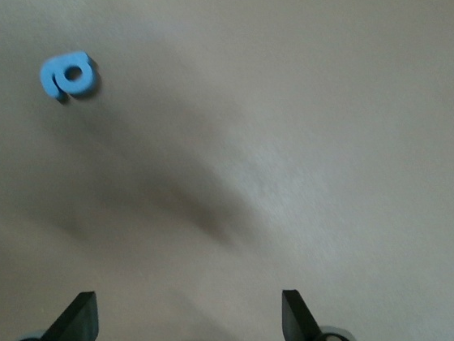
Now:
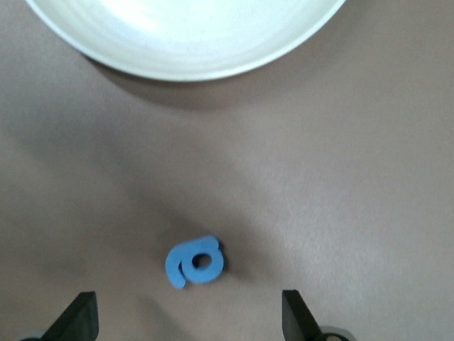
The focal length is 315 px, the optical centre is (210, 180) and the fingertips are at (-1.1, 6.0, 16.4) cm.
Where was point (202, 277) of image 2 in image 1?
[73, 87]
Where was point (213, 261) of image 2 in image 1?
[84, 73]
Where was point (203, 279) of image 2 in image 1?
[74, 90]
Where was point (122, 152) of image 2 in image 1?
out of view
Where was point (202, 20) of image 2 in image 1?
out of view
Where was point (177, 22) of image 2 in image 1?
out of view
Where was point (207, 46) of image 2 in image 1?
out of view
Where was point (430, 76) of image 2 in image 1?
out of view
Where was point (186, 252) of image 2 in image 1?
[58, 65]
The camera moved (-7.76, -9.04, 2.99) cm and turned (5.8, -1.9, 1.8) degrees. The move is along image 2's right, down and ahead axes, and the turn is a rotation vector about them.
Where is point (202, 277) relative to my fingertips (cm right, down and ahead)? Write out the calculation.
Same point in image 1: (73, 87)
Lens distortion: small
Without the rotation = (73, 87) rotated by (-5.8, 1.9, -1.8) degrees = (86, 126)
Parallax in y = 126 - 277 = -151 px
Pixels from centre = 126 - 180 = -54 px
Depth = (focal length * move down - pixels from centre * move ahead) / parallax = (315 * (-9.04) - (-54) * 2.99) / (-151) = (-2847.6 - (-161.46)) / (-151) = -2686.14 / (-151) = 17.8 cm
Right of the camera = (x - centre x) * depth / focal length = (202 - 210) * 17.8 / 315 = -0.5 cm
Down from the camera = (y - centre y) * depth / focal length = (277 - 180) * 17.8 / 315 = 5.5 cm
Offset = (right, down, depth) - fingertips = (-0.5, 5.5, 17.8) - (-1.1, 6.0, 16.4) = (0.6, -0.5, 1.4) cm
If I closed now, would that point be between the fingertips? maybe
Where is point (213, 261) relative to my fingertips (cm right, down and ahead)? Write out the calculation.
Same point in image 1: (84, 73)
Lens distortion: small
Without the rotation = (84, 73) rotated by (-5.8, 1.9, -1.8) degrees = (97, 112)
Parallax in y = 112 - 261 = -149 px
Pixels from centre = 112 - 180 = -68 px
Depth = (focal length * move down - pixels from centre * move ahead) / parallax = (315 * (-9.04) - (-68) * 2.99) / (-149) = (-2847.6 - (-203.32)) / (-149) = -2644.28 / (-149) = 17.7 cm
Right of the camera = (x - centre x) * depth / focal length = (213 - 210) * 17.7 / 315 = 0.2 cm
Down from the camera = (y - centre y) * depth / focal length = (261 - 180) * 17.7 / 315 = 4.6 cm
Offset = (right, down, depth) - fingertips = (0.2, 4.6, 17.7) - (-1.1, 6.0, 16.4) = (1.3, -1.4, 1.3) cm
If I closed now, would that point be between the fingertips? no
